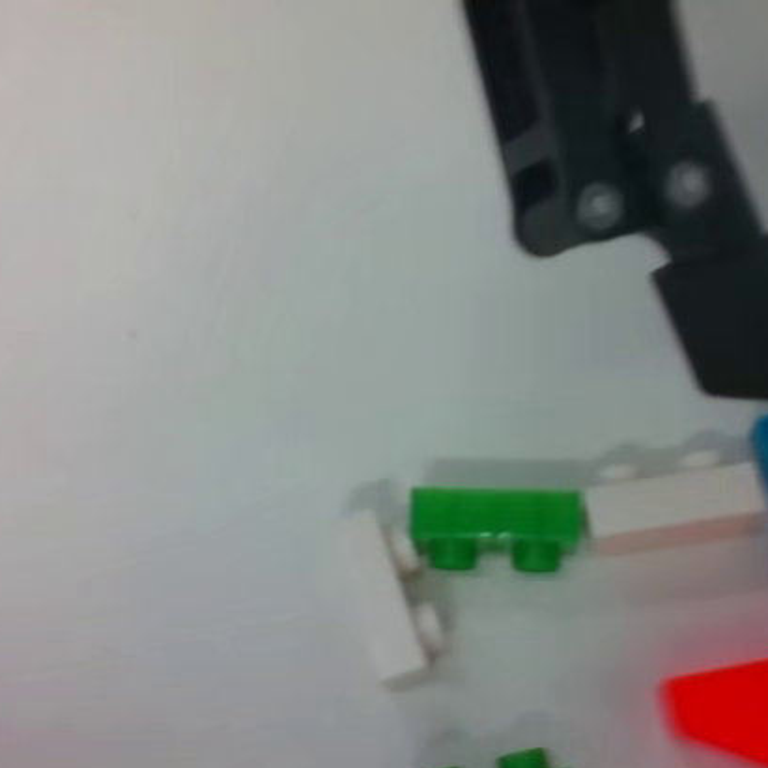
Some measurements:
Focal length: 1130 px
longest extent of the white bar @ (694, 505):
0.032 meters.
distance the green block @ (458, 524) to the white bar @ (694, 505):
0.043 meters.
